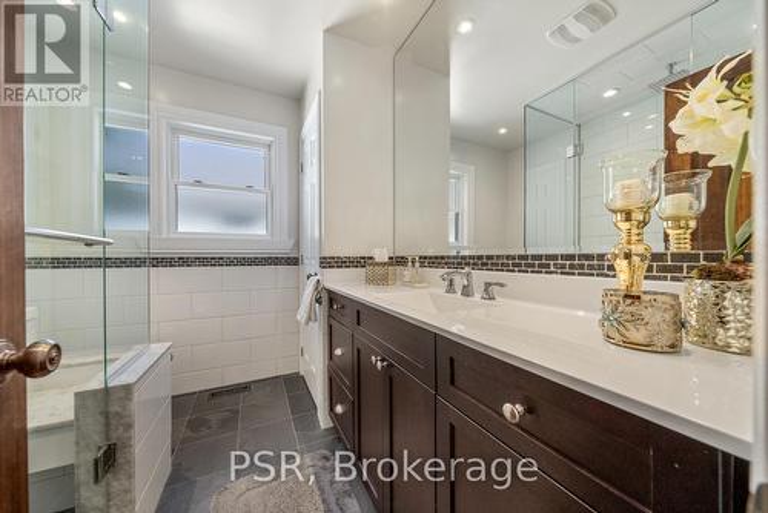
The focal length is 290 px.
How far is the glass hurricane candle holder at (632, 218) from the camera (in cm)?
61.0
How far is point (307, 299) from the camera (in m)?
1.698
